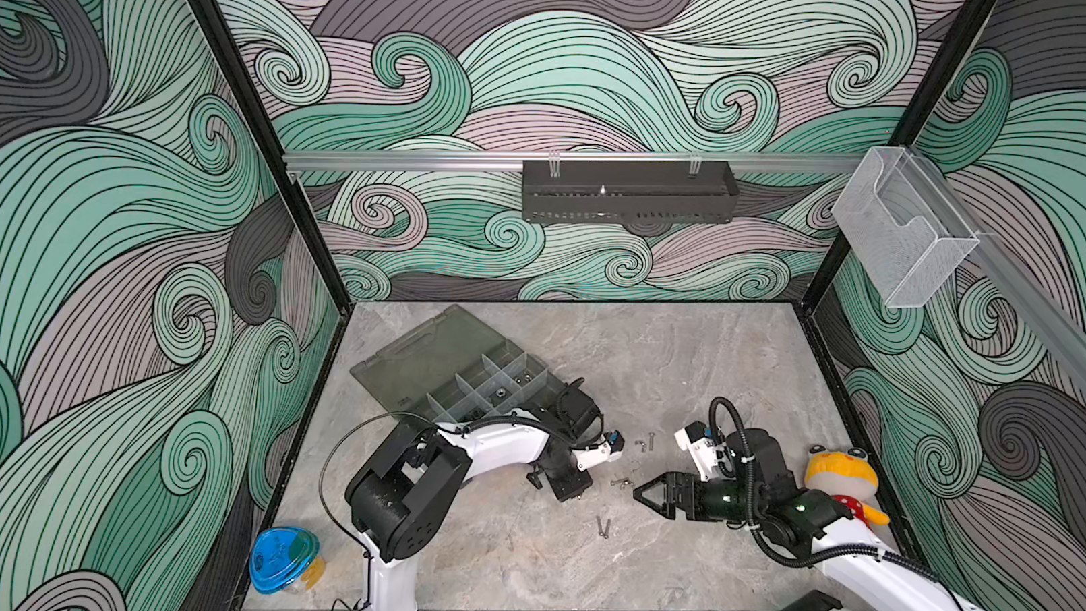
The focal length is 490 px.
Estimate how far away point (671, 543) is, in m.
0.861
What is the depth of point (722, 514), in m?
0.693
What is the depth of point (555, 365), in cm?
111.4
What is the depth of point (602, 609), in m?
0.795
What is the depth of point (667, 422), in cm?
102.2
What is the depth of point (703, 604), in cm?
79.7
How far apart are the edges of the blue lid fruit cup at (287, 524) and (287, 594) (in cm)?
9.9
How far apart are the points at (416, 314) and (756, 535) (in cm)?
90.9
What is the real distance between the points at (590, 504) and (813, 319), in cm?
79.0
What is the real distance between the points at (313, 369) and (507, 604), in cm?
69.0
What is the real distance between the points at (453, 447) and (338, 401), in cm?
64.6
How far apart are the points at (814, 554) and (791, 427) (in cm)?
49.4
